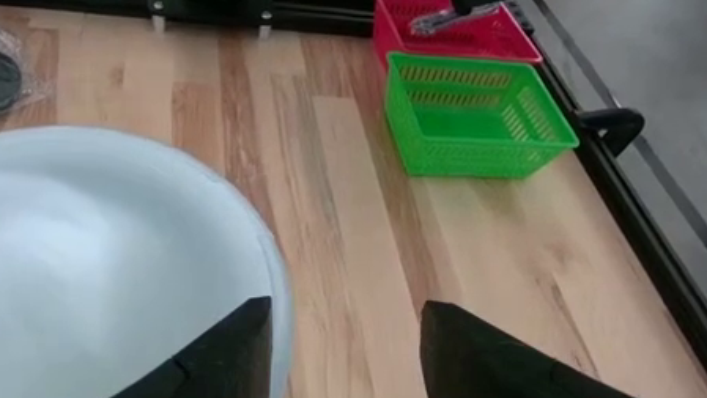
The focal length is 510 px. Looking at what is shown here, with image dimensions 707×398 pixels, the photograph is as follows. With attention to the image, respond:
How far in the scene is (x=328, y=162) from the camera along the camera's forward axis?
450 millimetres

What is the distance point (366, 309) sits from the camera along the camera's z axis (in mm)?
366

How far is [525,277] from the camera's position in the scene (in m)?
0.428

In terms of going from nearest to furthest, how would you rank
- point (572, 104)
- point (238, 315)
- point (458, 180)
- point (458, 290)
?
point (238, 315)
point (458, 290)
point (458, 180)
point (572, 104)

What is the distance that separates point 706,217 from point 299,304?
2.172 m

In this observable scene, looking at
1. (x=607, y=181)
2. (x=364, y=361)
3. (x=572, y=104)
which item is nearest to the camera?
(x=364, y=361)

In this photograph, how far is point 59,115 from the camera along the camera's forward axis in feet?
1.314

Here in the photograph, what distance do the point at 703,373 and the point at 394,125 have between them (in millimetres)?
316

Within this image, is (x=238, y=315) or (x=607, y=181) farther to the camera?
(x=607, y=181)

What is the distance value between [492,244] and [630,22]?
3082mm

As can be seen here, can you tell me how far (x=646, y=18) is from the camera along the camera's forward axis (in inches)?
122.05

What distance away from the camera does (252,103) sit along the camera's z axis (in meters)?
0.474

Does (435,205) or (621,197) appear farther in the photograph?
(621,197)

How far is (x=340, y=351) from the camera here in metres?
0.340

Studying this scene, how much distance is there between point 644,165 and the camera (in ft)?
7.115

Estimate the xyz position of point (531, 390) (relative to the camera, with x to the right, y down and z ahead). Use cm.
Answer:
(2.3, 2.5, 6.8)

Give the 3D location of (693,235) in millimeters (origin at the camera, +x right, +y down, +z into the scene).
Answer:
(1219, 134, 1964)

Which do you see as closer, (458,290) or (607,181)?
(458,290)

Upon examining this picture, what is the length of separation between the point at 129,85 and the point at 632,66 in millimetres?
2781

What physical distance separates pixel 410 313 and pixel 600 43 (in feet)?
9.248

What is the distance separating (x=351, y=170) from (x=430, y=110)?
0.439 feet

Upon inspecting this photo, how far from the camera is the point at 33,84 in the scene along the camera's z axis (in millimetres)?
415

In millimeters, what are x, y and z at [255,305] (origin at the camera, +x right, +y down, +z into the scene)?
(-19, 21, 98)
